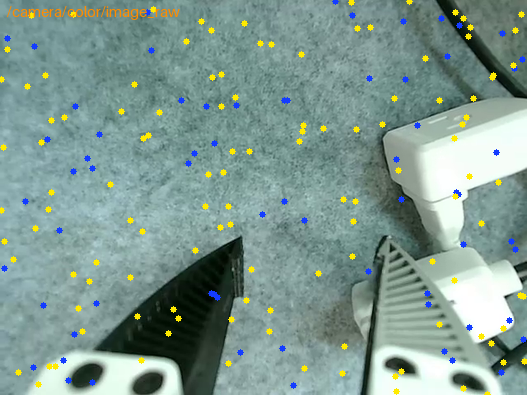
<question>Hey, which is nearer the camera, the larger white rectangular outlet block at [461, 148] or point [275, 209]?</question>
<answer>The larger white rectangular outlet block at [461, 148] is nearer.</answer>
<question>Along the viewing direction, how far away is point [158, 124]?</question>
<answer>Roughly 12.6 cm.</answer>
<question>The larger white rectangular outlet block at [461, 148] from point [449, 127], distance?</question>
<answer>Estimated: 1.1 cm.</answer>
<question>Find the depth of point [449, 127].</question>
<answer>Its depth is about 12.1 cm.</answer>
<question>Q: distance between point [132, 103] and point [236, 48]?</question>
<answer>3.9 cm or so.</answer>
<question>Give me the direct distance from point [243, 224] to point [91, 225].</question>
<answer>Estimated: 5.2 cm.</answer>
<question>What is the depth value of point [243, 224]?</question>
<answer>The depth is 13.7 cm.</answer>
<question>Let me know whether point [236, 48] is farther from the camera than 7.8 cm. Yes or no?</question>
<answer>Yes.</answer>
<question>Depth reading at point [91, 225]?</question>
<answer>Approximately 12.8 cm.</answer>
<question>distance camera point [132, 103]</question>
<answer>About 12.4 cm from the camera.</answer>
